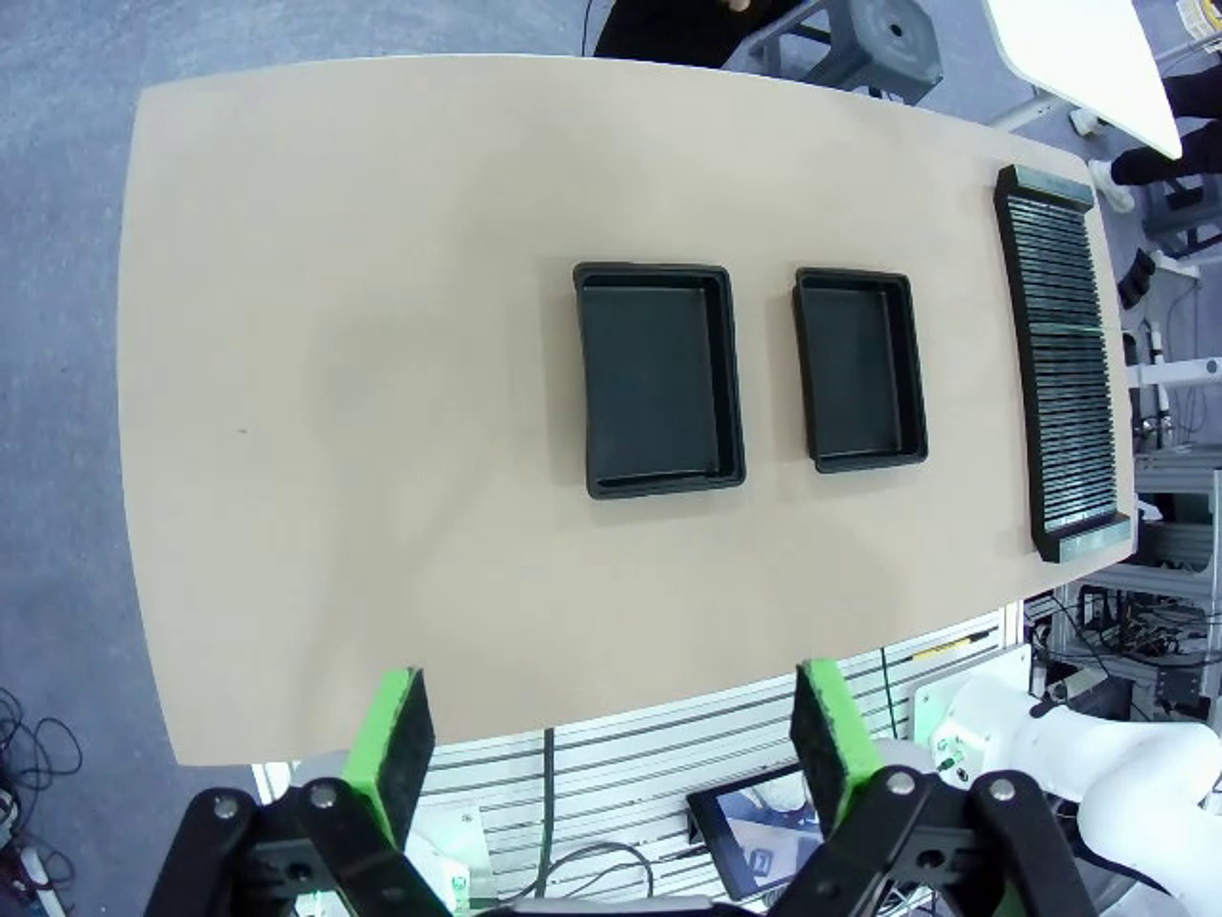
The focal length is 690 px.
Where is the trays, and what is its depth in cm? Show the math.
Position in the image: (659, 379)
Opposite edges: (652, 264), (667, 493)
Size in the image = sqrt((667 - 652)**2 + (493 - 264)**2) = 229 px
Real size ~ 19.1 cm
Depth = focal length * real size / size in the image = 690 * 19.1 / 229 = 57.6 cm
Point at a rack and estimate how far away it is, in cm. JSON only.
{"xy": [1066, 363], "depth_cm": 72.4}
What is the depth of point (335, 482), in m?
0.511
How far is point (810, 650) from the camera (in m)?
0.637
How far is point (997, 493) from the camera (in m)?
0.712
